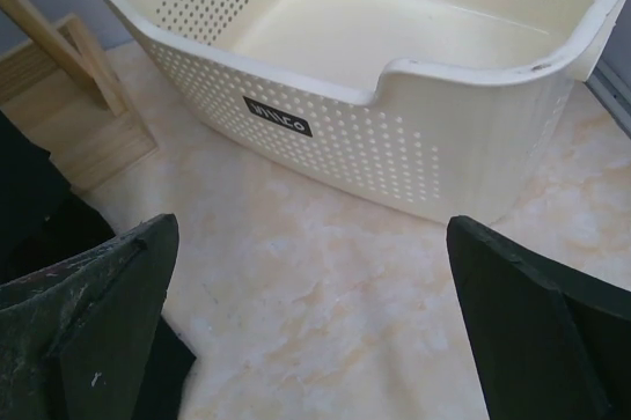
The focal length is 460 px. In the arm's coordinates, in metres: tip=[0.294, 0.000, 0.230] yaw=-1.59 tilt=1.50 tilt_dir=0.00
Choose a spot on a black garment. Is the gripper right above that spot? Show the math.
Black garment: pixel (8, 185)
Going straight down, the gripper lands at: (388, 363)
Error right in the image ≈ -0.149 m
Error up in the image ≈ 0.042 m
Image right, in the arm's axes = (cos(yaw), sin(yaw)) = (cos(-1.59), sin(-1.59)) = (-0.019, -1.000)
Image up, in the arm's axes = (-sin(yaw), cos(yaw)) = (1.000, -0.019)
Move = error right × image right + error up × image up = -0.149 × (-0.019, -1.000) + 0.042 × (1.000, -0.019) = (0.045, 0.148) m
Target = tip + move = (0.294, 0.000) + (0.045, 0.148) = (0.339, 0.148) m
Distance to move = √(0.045² + 0.148²) = 0.155 m
Lined up (within 0.02 m)? 0.155 ≥ 0.02, so no
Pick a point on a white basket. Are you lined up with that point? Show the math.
White basket: pixel (387, 35)
Going straight down, the gripper lands at: (388, 363)
Error right in the image ≈ 0.029 m
Error up in the image ≈ 0.315 m
Image right, in the arm's axes = (cos(yaw), sin(yaw)) = (cos(-1.59), sin(-1.59)) = (-0.019, -1.000)
Image up, in the arm's axes = (-sin(yaw), cos(yaw)) = (1.000, -0.019)
Move = error right × image right + error up × image up = 0.029 × (-0.019, -1.000) + 0.315 × (1.000, -0.019) = (0.314, -0.035) m
Target = tip + move = (0.294, 0.000) + (0.314, -0.035) = (0.608, -0.035) m
Distance to move = √(0.314² + (-0.035)²) = 0.316 m
Lined up (within 0.02 m)? 0.316 ≥ 0.02, so no
